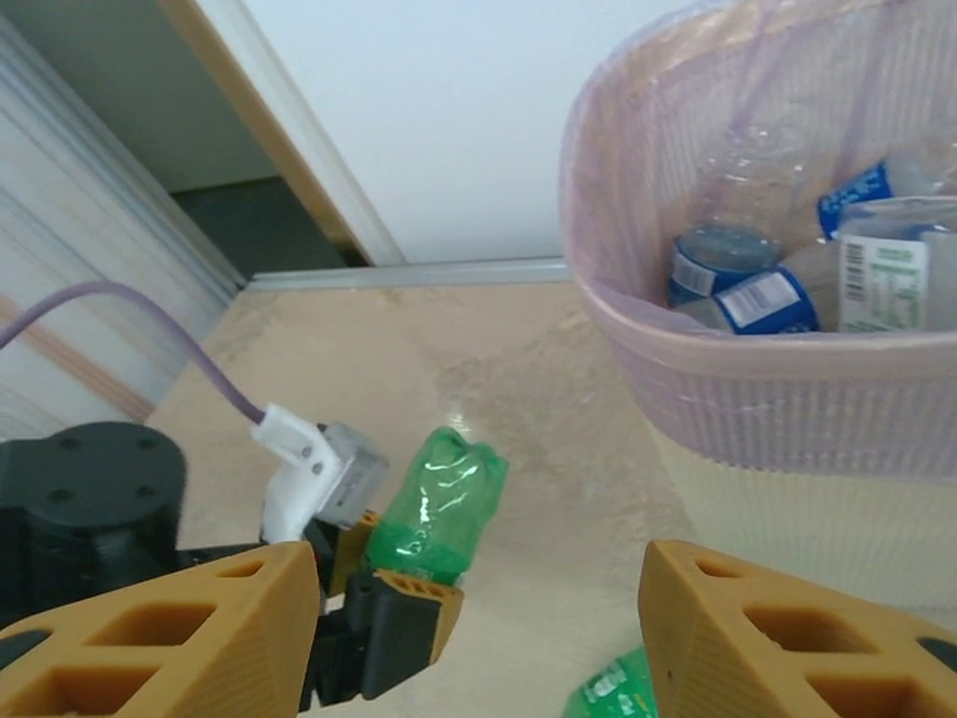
Query: Which side of the image centre is crowded by the bin near 809,448, left or right?
Result: right
Query: Compared with the spot now at the image centre, does the bin near 809,448 slip out of the picture earlier or later when the camera turns left?
Result: earlier
